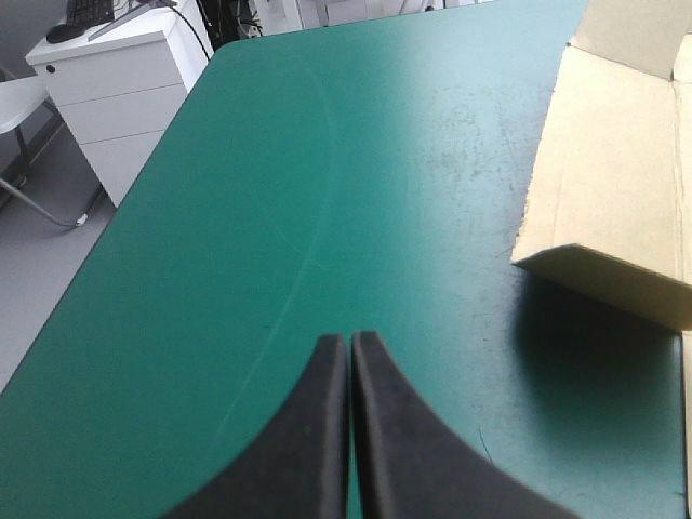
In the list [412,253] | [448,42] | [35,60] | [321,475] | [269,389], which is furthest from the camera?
[35,60]

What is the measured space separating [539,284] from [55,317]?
13.62 inches

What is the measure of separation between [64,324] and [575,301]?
0.353m

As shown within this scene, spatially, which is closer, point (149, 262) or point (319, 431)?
point (319, 431)

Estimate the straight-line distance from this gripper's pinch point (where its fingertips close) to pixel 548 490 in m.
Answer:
0.186

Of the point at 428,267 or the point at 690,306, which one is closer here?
the point at 690,306

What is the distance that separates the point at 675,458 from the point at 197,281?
0.312 meters

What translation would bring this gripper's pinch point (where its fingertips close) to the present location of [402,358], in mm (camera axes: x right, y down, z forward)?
(35, 44, 200)

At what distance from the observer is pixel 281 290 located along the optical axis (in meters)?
0.379

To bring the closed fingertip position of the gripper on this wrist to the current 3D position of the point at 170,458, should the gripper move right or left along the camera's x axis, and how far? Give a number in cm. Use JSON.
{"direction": "left", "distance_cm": 9.7}

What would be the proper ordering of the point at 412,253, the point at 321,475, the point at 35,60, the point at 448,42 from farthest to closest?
the point at 35,60, the point at 448,42, the point at 412,253, the point at 321,475

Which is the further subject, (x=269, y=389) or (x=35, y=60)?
(x=35, y=60)

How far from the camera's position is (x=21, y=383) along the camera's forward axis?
363 millimetres

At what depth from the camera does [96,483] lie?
11.76 inches

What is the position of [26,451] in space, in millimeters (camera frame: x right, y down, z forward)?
(-188, 131, 322)

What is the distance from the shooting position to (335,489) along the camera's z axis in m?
0.064

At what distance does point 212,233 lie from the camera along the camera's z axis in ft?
1.449

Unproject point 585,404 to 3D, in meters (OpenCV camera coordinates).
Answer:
(0.126, 0.089, 0.279)

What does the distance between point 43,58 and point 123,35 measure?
23.1cm

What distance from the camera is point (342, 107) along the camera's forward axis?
558mm

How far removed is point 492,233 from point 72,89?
1.493 m

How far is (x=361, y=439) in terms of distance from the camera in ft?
0.293

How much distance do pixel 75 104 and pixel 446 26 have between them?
4.187 ft

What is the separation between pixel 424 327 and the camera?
1.093ft

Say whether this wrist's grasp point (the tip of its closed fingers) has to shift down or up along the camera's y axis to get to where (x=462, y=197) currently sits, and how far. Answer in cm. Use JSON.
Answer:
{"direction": "up", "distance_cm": 5.9}

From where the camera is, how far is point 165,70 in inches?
59.11

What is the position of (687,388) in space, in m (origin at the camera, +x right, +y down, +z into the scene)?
(0.176, 0.079, 0.275)
